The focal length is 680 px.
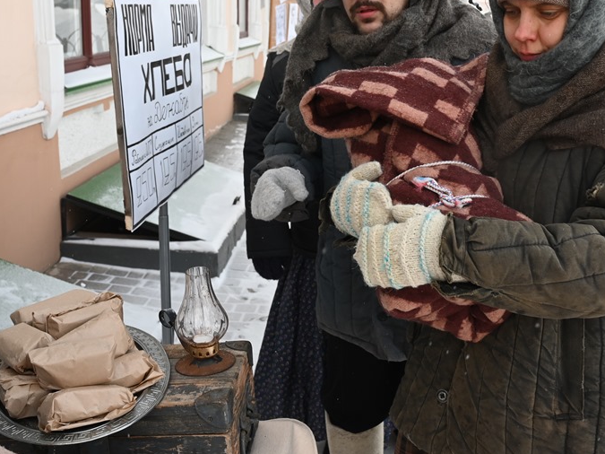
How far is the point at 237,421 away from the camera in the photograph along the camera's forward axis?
1.48 metres

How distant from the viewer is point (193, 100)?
2850 mm

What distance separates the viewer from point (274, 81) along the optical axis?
2501mm

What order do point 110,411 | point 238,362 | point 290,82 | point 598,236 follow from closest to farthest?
point 598,236
point 110,411
point 238,362
point 290,82

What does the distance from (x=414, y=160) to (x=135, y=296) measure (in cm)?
302

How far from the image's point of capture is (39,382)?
137cm

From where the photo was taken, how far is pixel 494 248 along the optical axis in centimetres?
113

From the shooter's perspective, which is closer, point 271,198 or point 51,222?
point 271,198

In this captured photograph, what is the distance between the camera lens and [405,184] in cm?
130

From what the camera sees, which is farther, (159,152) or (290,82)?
(159,152)

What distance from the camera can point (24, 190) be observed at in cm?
393

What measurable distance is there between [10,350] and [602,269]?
3.78 ft

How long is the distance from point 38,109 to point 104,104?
1183 mm

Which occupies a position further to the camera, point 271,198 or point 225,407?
point 271,198

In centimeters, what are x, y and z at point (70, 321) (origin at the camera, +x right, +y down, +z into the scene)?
(-50, 20, 149)

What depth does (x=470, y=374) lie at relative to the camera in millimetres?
1485

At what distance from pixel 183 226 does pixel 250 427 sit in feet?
9.92

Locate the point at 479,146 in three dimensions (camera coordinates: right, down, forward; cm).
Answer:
(38, -17, 143)

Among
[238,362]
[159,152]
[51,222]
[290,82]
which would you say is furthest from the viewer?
[51,222]

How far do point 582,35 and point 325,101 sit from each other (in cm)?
54

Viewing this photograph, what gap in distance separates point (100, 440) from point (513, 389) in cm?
85

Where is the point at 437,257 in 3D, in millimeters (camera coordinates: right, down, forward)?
(230, 51, 1156)

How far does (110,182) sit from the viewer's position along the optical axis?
4765mm
